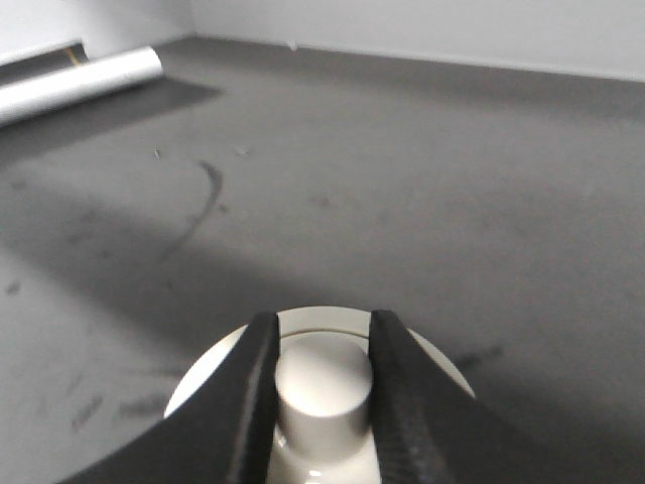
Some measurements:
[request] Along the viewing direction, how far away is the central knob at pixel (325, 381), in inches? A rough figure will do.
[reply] 4 inches
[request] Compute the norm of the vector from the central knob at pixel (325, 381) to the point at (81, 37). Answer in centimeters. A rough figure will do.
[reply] 87 centimeters
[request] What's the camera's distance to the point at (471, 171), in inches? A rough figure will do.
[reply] 16 inches
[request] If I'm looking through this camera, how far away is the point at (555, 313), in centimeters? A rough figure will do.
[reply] 27 centimeters
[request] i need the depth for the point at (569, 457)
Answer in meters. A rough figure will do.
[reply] 0.20 meters
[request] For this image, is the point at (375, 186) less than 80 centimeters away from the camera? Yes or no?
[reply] yes
